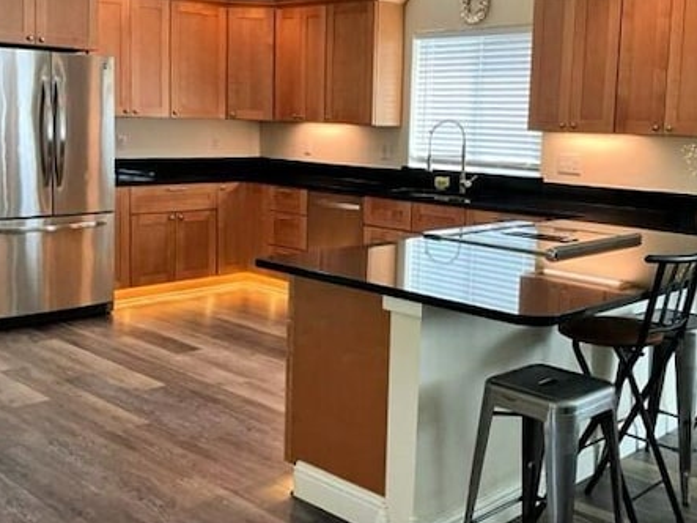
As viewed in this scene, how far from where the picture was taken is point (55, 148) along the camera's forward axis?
531 cm

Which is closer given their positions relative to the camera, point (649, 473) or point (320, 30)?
point (649, 473)

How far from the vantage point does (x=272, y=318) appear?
578cm

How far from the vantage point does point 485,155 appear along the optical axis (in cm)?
589

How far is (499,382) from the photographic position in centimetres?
238

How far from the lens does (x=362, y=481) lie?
2.80 metres

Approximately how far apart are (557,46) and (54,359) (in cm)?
341

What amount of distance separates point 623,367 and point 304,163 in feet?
15.9

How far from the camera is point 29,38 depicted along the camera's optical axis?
17.5ft

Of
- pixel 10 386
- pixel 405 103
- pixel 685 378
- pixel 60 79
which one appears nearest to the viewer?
pixel 685 378

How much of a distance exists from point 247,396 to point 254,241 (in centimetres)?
285

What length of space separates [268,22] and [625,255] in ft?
14.5

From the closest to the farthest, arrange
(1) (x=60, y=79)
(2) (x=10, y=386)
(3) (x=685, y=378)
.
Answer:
(3) (x=685, y=378)
(2) (x=10, y=386)
(1) (x=60, y=79)

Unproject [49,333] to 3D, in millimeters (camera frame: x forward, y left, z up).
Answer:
(5293, 1862, -443)

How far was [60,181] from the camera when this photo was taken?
5.38 m

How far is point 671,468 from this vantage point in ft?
11.0

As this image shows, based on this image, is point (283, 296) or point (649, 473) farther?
point (283, 296)

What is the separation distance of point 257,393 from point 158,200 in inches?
98.8

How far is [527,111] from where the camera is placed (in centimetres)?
540

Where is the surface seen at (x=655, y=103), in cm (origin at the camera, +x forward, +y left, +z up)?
(449, -170, 87)

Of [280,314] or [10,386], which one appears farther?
[280,314]

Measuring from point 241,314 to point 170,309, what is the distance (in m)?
0.52

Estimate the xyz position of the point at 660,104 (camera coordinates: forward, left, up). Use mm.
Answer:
(4479, -1720, 863)
